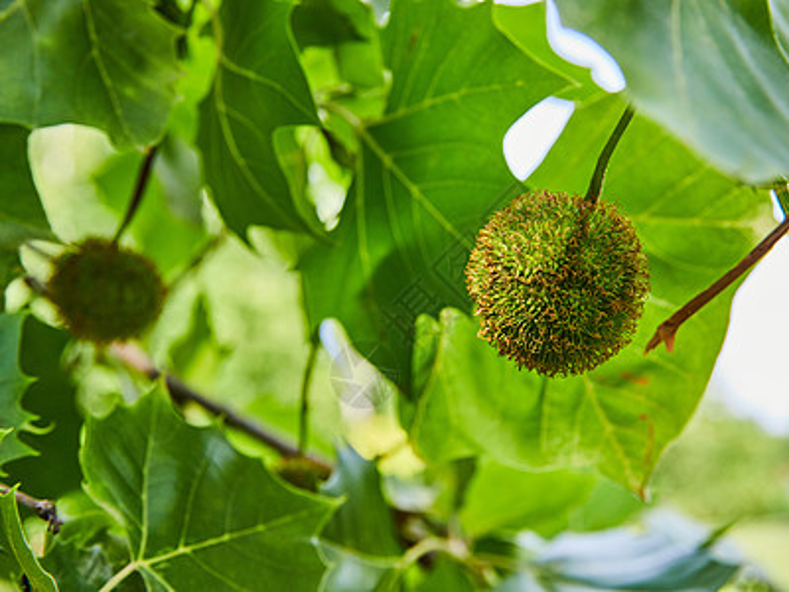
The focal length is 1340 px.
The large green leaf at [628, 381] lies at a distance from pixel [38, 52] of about 0.124 m.
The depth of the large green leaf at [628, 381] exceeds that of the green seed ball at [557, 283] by 0.034 m.
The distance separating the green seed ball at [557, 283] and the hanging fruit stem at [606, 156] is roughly 0.022 m.
